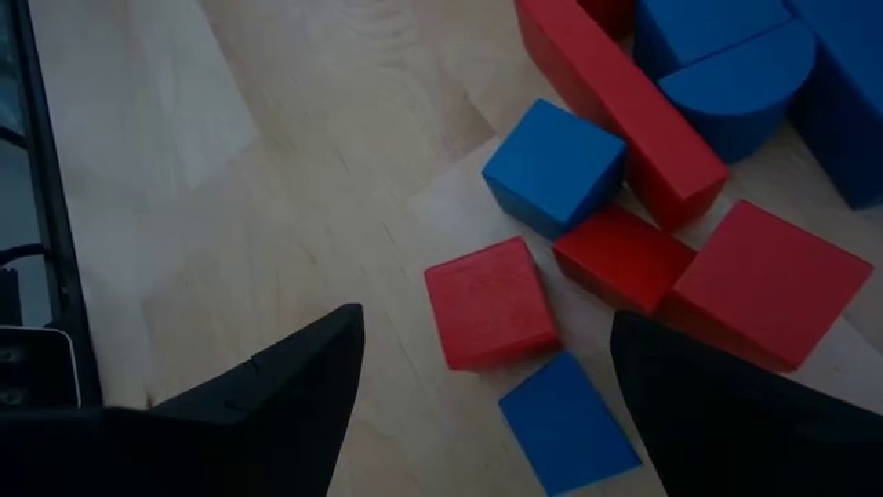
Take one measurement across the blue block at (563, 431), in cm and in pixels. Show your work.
Real size: about 2.5 cm
Opposite edges: (526, 454), (605, 406)
Size in pixels = sqrt((605 - 526)^2 + (454 - 406)^2) = 92 px
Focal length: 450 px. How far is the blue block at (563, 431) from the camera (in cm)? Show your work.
Distance = focal length * real size / size in pixels = 450 * 2.5 / 92 = 12.2 cm
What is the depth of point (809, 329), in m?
0.097
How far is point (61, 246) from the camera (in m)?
0.233
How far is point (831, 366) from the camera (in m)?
0.117
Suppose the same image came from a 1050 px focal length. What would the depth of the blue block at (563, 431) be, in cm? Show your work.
Distance = focal length * real size / size in pixels = 1050 * 2.5 / 92 = 28.5 cm
